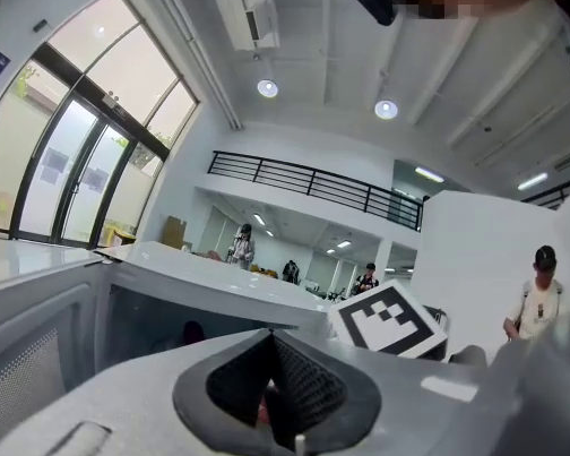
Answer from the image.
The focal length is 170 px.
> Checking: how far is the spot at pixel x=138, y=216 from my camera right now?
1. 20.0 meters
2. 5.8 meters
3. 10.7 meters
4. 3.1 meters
4.
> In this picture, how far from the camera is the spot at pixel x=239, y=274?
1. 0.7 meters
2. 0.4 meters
2.
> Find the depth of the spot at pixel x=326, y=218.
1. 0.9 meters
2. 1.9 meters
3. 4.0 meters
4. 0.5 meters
3.
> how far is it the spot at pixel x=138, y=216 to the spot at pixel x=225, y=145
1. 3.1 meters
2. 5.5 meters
1.
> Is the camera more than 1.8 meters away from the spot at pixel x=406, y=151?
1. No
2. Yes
2.
